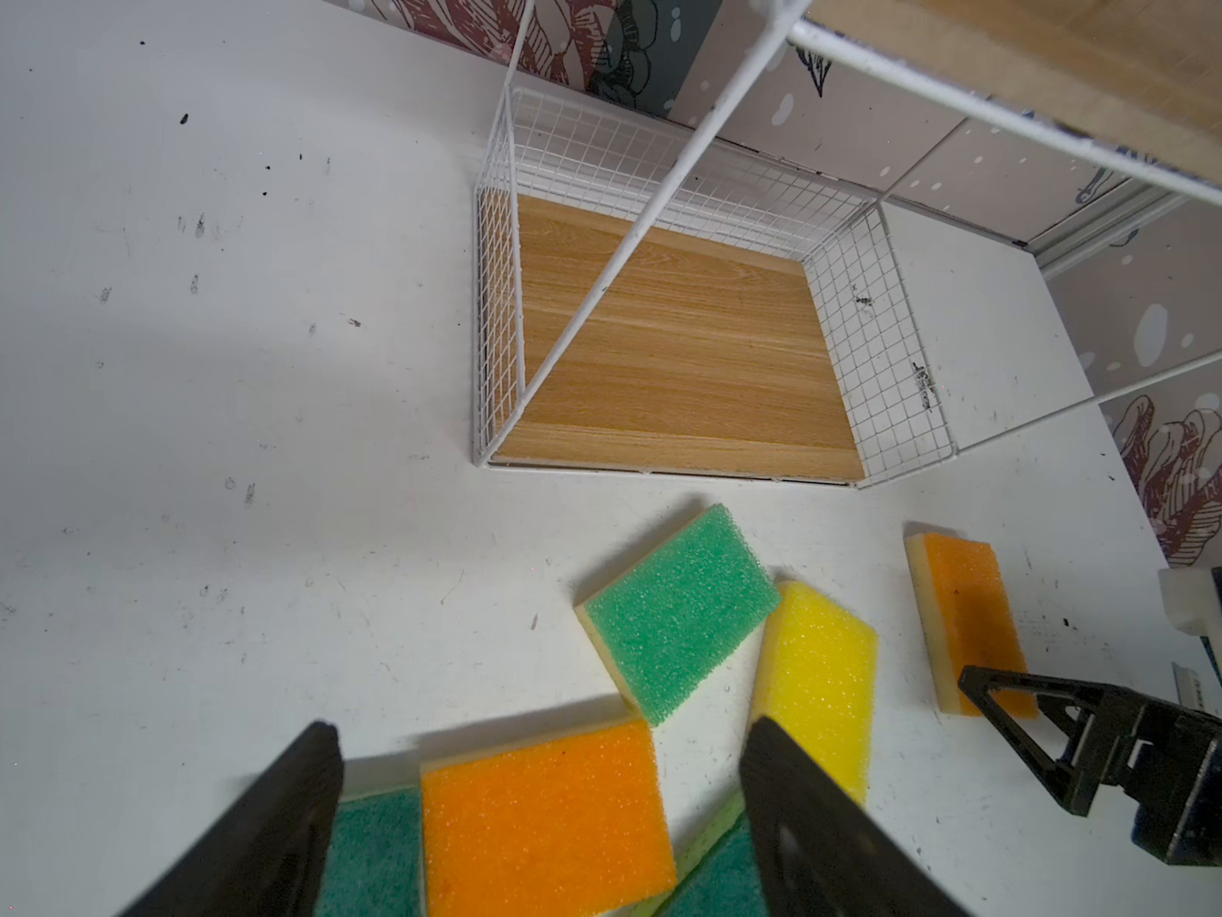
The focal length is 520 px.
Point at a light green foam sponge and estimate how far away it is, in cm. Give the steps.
Position in the image: (677, 616)
Edges: (637, 559), (723, 661)
Size in the image = sqrt((723 - 637)^2 + (661 - 559)^2) = 133 px
Real size: about 7.2 cm
Depth = focal length * real size / size in the image = 520 * 7.2 / 133 = 28.2 cm
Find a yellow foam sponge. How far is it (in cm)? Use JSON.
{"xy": [817, 675], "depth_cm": 31.1}
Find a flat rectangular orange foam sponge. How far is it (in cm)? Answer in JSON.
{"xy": [546, 818], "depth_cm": 23.7}
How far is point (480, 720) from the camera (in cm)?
26.0
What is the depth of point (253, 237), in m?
0.31
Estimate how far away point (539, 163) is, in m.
0.41
